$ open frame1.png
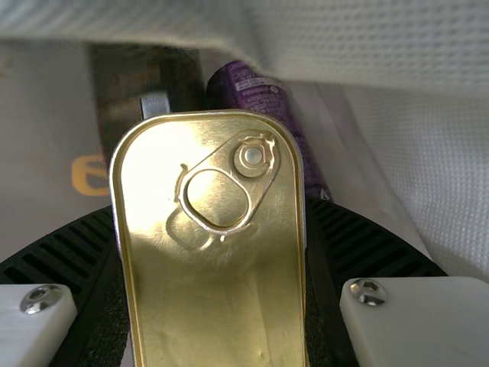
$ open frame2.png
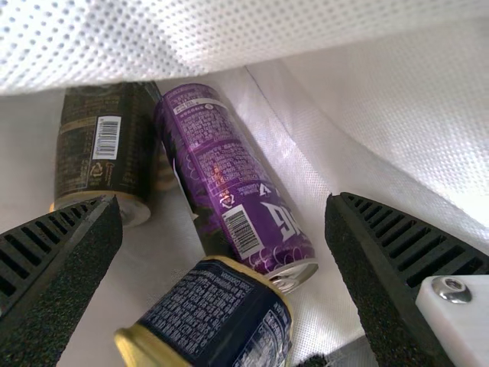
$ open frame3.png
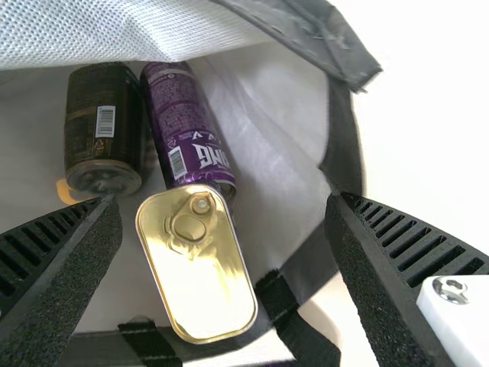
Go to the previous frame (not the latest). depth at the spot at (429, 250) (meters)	0.079
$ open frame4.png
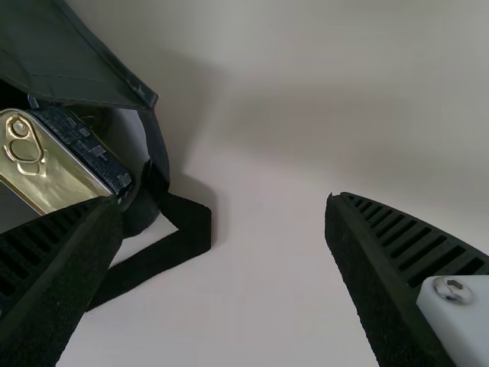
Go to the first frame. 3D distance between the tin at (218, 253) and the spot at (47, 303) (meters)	0.042
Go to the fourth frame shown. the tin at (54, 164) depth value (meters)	0.210
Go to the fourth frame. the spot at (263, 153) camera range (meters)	0.222
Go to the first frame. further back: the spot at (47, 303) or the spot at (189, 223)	spot at (189, 223)
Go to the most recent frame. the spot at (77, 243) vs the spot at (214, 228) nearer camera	spot at (77, 243)
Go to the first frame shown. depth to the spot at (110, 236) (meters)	0.092
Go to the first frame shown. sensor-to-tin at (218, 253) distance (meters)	0.087
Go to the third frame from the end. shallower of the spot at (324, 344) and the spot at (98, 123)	spot at (324, 344)
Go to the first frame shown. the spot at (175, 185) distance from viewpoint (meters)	0.085
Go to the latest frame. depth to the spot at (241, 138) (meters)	0.231
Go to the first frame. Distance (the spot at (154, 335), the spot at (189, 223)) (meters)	0.035
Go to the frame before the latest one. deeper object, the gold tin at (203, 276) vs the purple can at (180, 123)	purple can
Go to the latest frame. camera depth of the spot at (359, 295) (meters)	0.084
